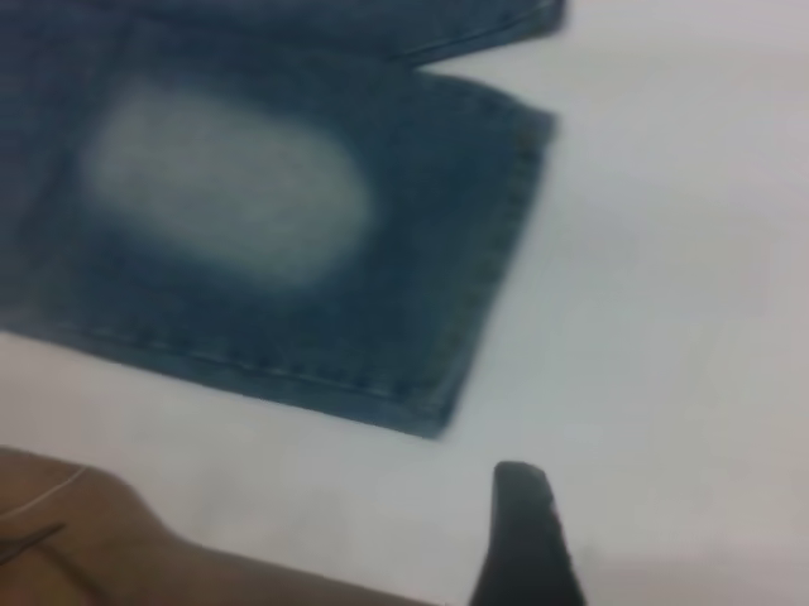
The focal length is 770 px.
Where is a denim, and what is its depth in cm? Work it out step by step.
Position in the image: (248, 215)
Opposite edges: (205, 383), (284, 44)
Apparent span = √((284 − 205)² + (383 − 44)²) = 348 px
Real span ≈ 20.9 cm
Distance = focal length × real span / apparent span = 770 × 20.9 / 348 = 46.2 cm
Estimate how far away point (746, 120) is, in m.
0.407
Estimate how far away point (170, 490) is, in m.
0.401
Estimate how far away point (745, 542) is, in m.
0.354
